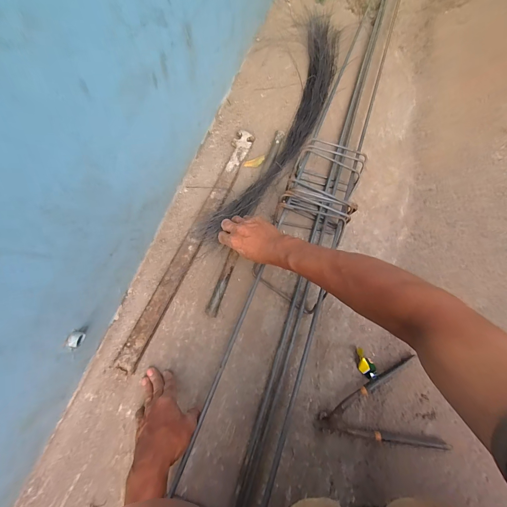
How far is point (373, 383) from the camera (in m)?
0.469
